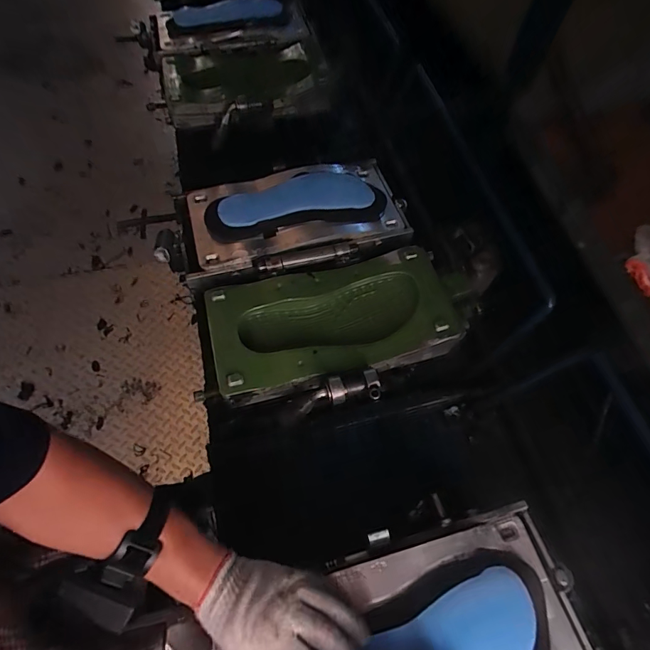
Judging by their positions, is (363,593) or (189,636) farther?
(189,636)

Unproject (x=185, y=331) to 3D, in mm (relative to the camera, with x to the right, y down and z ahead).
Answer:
(-520, 23, 1505)

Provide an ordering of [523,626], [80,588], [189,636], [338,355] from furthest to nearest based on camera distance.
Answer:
1. [189,636]
2. [338,355]
3. [523,626]
4. [80,588]

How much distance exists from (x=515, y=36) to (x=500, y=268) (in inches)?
27.24

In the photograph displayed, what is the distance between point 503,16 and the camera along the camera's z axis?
3.808 feet

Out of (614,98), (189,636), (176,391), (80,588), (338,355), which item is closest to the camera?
(80,588)

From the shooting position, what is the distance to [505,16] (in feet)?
3.811

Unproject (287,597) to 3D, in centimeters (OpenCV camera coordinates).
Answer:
(-3.5, 25.2, 37.4)

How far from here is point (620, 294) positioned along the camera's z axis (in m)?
0.595

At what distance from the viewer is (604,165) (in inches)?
25.64

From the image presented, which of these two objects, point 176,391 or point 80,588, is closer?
point 80,588

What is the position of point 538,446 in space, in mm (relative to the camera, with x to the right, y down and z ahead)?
(339, 193, 642)

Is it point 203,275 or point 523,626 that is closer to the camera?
point 523,626

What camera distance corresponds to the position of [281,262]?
61.3 centimetres

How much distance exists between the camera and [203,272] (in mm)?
616

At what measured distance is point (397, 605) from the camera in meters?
0.407

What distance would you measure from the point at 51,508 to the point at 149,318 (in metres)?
1.311

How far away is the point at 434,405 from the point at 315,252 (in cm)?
32.1

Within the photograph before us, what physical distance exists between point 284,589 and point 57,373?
144.3 centimetres

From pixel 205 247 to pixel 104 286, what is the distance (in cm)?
118.7

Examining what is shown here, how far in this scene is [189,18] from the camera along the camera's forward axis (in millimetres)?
877

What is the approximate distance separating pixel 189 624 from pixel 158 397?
683 mm

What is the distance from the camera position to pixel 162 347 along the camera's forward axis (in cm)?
150.1
